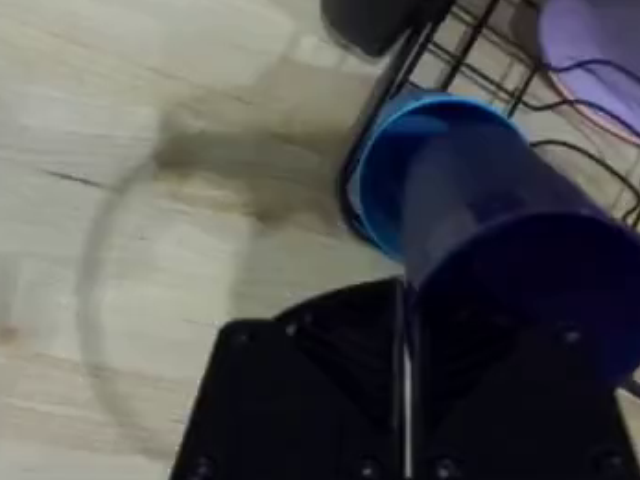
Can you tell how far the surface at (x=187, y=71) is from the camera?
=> 37.1 centimetres.
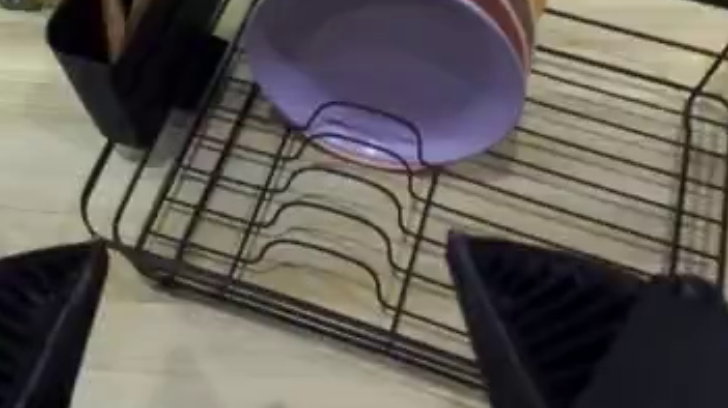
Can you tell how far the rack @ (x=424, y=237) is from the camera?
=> 53.0 centimetres.
